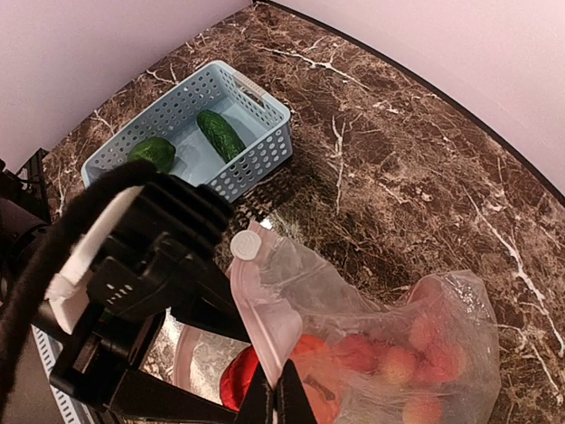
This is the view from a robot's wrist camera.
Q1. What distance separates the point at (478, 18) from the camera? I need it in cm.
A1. 31.5cm

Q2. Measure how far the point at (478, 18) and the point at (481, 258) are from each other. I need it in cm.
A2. 33.0cm

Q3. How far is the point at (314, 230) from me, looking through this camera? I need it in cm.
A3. 40.2cm

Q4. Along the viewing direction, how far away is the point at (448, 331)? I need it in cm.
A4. 28.0cm

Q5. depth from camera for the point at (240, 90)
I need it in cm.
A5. 46.6cm

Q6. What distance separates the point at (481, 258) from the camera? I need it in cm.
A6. 34.1cm

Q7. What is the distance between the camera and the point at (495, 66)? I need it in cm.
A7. 34.6cm

